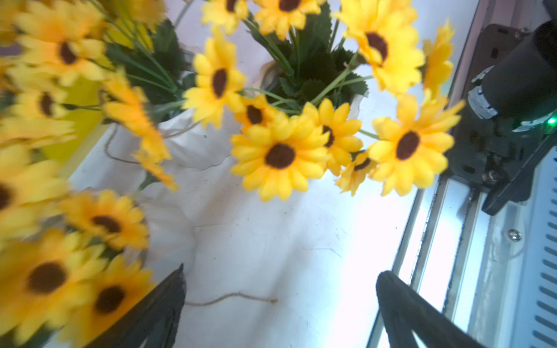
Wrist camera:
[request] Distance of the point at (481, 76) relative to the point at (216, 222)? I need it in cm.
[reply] 31.8 cm.
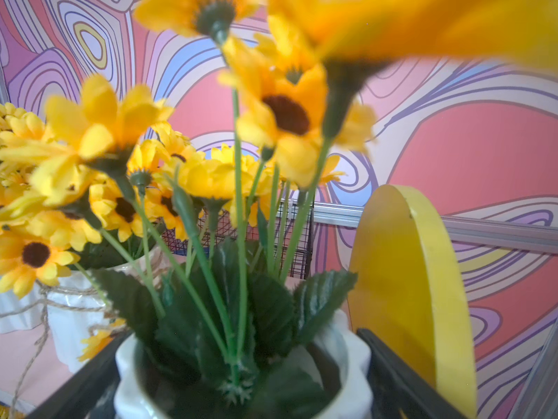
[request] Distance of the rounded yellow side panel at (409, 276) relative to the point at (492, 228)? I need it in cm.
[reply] 42.0 cm.
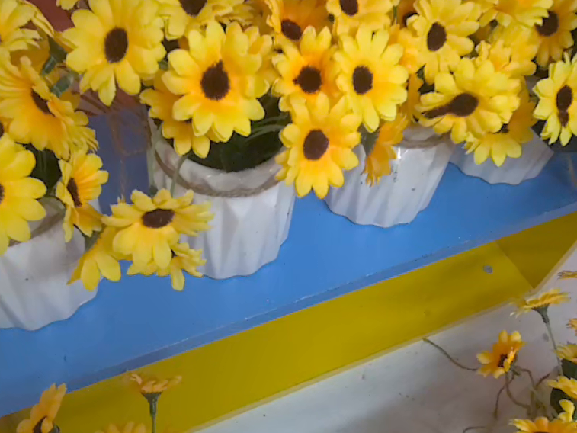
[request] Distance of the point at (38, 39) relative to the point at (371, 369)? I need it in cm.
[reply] 36.3 cm.
